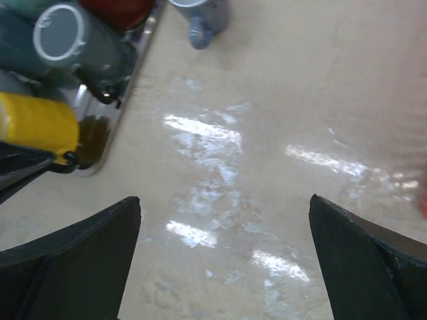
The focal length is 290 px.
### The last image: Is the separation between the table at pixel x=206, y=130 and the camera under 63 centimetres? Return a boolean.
True

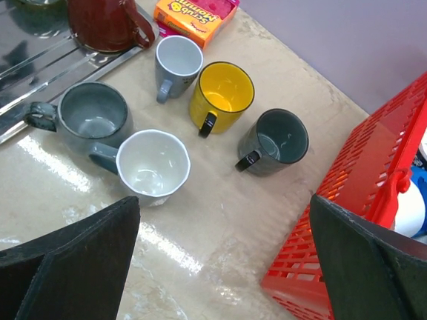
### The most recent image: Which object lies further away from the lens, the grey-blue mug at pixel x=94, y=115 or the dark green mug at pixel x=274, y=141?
The dark green mug.

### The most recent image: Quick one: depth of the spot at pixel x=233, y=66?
45 centimetres from the camera.

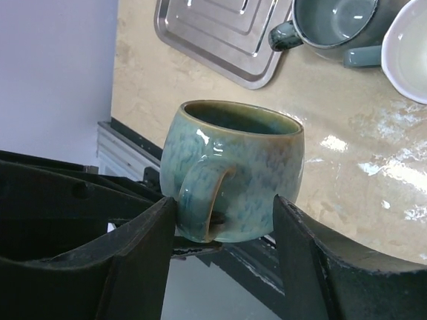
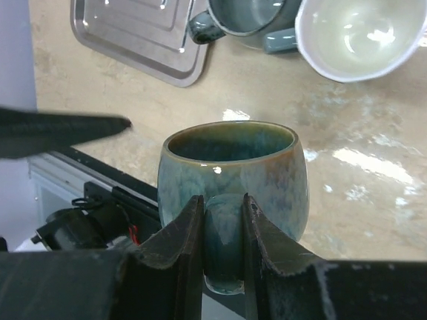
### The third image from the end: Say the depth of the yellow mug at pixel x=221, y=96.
It's 50 centimetres away.

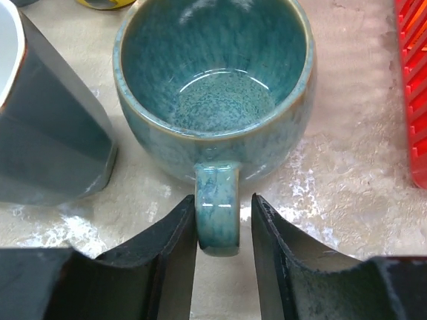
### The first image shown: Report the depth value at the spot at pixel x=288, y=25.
It's about 37 centimetres away.

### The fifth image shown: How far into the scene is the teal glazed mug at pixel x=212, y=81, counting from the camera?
21 centimetres or so.

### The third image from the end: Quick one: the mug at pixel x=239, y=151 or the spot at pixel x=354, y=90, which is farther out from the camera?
The spot at pixel x=354, y=90 is more distant.

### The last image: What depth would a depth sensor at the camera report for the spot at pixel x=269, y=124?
I'd estimate 12 centimetres.

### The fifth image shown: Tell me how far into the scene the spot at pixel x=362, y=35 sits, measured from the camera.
Looks like 22 centimetres.

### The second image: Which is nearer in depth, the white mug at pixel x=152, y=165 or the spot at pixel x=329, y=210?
That's the spot at pixel x=329, y=210.

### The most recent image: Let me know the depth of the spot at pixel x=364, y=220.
The camera is 18 centimetres from the spot at pixel x=364, y=220.

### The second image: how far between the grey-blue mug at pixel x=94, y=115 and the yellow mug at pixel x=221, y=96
Roughly 20 centimetres in a straight line.

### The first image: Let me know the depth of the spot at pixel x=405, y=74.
Around 33 centimetres.

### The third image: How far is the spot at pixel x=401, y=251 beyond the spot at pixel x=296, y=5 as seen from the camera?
The spot at pixel x=401, y=251 is 6 centimetres farther back.

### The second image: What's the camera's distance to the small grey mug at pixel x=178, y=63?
About 45 centimetres from the camera.

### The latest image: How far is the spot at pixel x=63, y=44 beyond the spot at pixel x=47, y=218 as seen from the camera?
Close to 4 centimetres.

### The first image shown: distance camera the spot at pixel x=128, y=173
Estimated at 42 centimetres.

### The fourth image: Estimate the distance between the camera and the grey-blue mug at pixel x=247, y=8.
I'd say 32 centimetres.

